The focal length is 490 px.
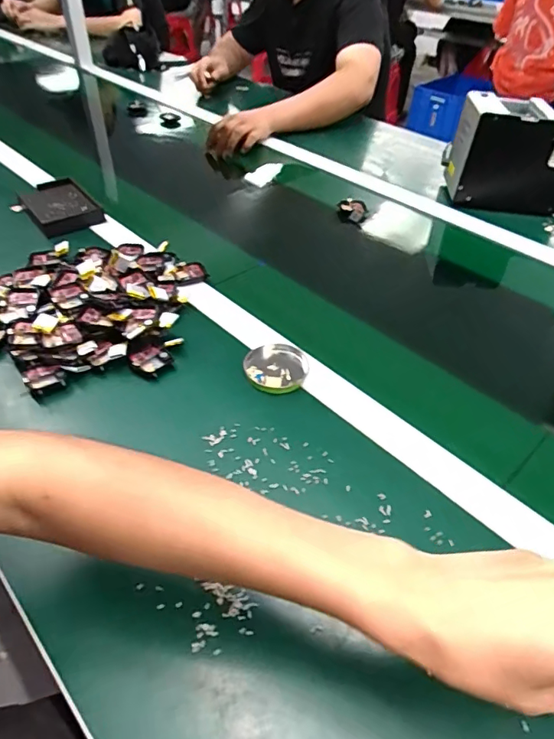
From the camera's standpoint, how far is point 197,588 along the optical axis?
34.6 centimetres

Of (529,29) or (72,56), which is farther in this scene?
(529,29)

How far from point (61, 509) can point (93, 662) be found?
0.126m

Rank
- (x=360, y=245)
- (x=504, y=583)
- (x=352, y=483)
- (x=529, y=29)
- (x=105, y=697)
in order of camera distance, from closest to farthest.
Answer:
1. (x=504, y=583)
2. (x=105, y=697)
3. (x=352, y=483)
4. (x=360, y=245)
5. (x=529, y=29)

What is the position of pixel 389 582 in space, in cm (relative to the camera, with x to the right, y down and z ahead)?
(5.7, 10.8, 24.8)

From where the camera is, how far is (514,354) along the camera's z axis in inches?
40.26

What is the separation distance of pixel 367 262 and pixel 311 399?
1.471ft

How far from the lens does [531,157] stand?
749 millimetres

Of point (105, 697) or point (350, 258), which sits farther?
point (350, 258)

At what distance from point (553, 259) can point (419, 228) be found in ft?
0.662

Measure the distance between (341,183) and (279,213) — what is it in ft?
0.390

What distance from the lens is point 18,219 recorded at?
742 millimetres

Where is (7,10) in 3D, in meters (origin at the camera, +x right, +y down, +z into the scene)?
(-0.764, -1.017, 1.383)

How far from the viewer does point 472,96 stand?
78.6cm

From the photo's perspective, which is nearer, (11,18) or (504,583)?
(504,583)

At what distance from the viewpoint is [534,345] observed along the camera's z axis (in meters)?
0.993

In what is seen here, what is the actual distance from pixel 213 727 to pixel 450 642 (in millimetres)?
158

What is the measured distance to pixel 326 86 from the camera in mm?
977

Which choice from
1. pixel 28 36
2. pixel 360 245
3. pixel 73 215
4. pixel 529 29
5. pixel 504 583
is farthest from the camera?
pixel 529 29

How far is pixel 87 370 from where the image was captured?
1.599 feet

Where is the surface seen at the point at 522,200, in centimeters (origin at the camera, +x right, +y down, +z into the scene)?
(39.4, -27.1, 78.5)

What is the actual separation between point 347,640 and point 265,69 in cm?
140.9

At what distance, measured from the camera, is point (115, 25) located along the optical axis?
48.67 inches
